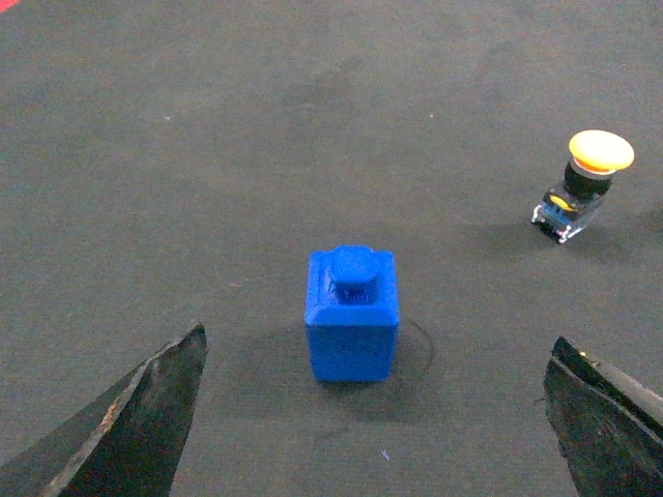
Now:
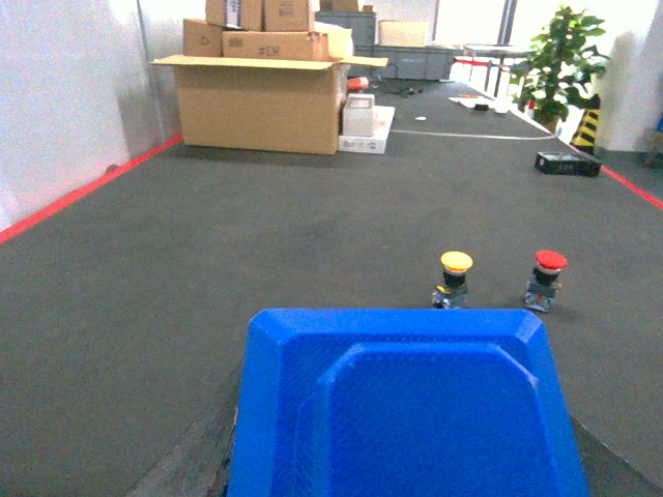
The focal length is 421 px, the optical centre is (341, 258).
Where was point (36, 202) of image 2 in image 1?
out of view
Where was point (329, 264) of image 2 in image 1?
[346, 153]
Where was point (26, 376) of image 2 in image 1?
out of view
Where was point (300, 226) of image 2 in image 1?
[290, 84]
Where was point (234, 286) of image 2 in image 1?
[189, 207]
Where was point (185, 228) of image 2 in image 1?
[105, 99]
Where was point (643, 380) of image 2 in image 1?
out of view
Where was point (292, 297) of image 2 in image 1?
[290, 224]
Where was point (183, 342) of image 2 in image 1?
[102, 335]
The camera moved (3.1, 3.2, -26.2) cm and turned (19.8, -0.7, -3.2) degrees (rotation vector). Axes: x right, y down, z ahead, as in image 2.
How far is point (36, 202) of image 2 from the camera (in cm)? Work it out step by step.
Same point in image 1: out of view, so can't triangulate
Depth ≈ 85.2 cm
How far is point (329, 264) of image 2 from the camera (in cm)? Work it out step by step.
Same point in image 1: (346, 153)
Lens distortion: small
Without the rotation = (346, 153) rotated by (-19.8, 0.7, 3.2) degrees = (353, 301)
Disparity in y = 301 − 264 = 37 px
Pixels from centre = 301 − 258 = 43 px
Depth = (focal length × move down − pixels from centre × move ahead) / disparity = (421 × 3.2 − 43 × (-26.2)) / 37 = (1347.2 − (-1126.6)) / 37 = 2473.8 / 37 = 66.9 cm
